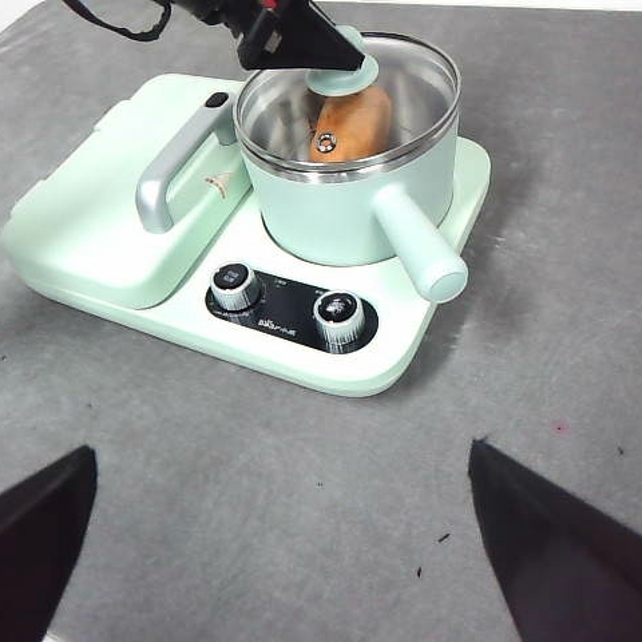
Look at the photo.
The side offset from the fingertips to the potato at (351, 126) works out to 47 millimeters to the right.
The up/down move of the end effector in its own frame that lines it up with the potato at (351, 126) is 46 millimeters up.
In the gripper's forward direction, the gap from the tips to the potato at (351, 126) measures 328 millimeters.
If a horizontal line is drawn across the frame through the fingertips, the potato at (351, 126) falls above it.
